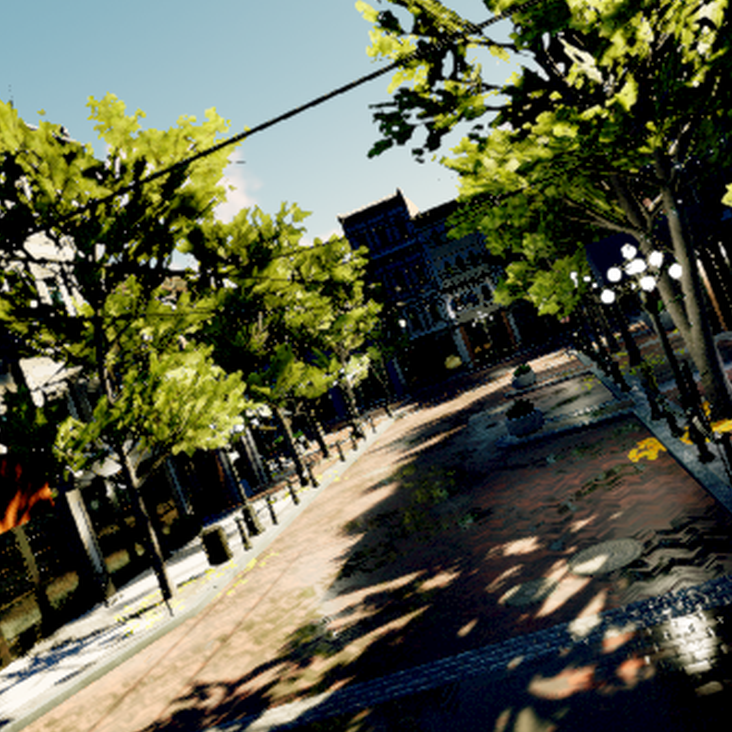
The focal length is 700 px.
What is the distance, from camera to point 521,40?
485cm

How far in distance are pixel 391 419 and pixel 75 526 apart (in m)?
20.1

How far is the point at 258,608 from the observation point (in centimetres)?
1339

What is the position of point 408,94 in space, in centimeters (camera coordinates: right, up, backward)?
(98, 607, -1518)

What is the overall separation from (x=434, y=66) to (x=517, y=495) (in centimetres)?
965

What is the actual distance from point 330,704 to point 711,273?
1974 centimetres

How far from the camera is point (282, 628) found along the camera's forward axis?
11773 millimetres

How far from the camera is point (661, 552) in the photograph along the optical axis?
348 inches

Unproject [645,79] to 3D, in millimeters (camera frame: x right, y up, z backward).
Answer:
(4484, 4582, -10681)

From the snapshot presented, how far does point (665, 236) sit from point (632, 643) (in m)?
15.3

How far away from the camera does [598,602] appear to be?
8.23 m

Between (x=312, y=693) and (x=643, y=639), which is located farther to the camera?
(x=312, y=693)

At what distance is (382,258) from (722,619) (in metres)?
47.2

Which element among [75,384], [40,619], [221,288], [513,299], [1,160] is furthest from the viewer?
[513,299]

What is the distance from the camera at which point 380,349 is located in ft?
165

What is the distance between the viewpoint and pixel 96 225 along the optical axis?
47.1ft

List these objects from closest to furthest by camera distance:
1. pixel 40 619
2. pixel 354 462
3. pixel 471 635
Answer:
pixel 471 635 → pixel 40 619 → pixel 354 462

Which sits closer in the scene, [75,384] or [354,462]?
[75,384]

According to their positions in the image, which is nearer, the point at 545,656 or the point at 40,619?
the point at 545,656

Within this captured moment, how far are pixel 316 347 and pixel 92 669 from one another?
945 inches

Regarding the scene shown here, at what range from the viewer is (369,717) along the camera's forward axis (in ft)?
25.5

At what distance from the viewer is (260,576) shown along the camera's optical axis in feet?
51.7

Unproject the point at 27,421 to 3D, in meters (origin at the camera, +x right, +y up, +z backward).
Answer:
(-6.77, -1.08, -14.43)
